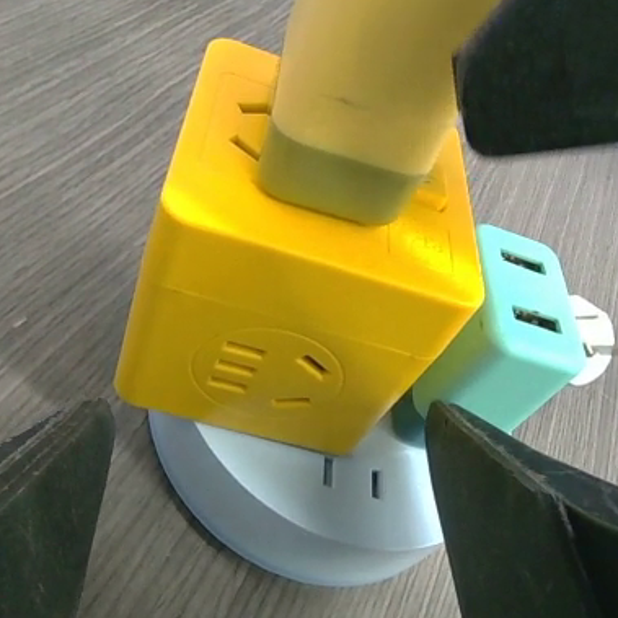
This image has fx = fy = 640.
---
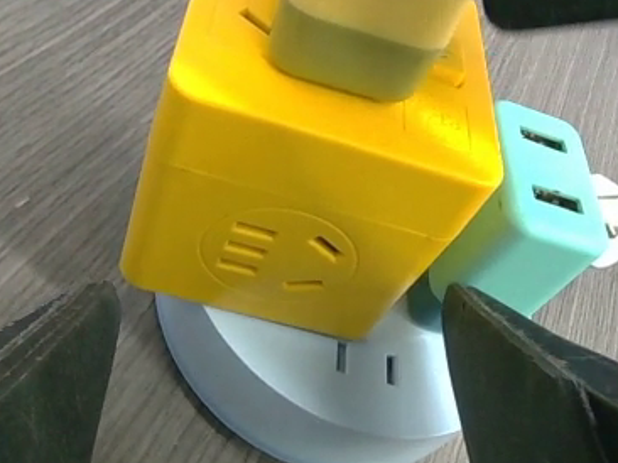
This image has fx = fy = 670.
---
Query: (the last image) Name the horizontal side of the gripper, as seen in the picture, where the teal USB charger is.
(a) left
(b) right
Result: b
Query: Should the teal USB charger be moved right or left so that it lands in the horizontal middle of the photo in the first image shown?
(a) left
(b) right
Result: a
